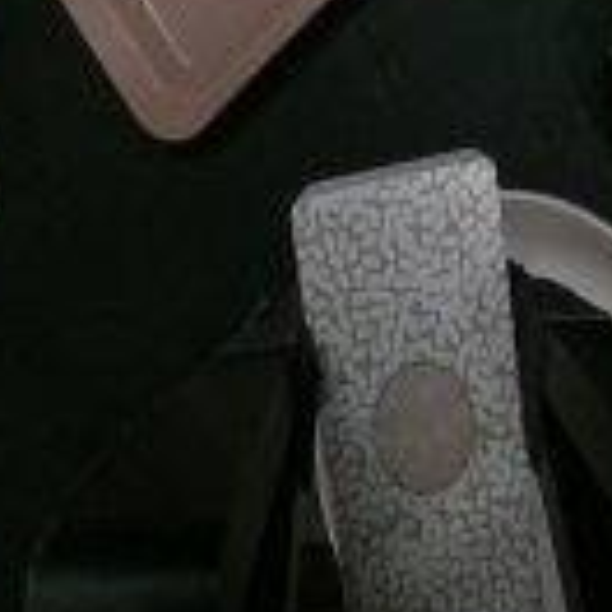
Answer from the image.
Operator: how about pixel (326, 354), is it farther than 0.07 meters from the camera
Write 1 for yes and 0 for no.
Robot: 1
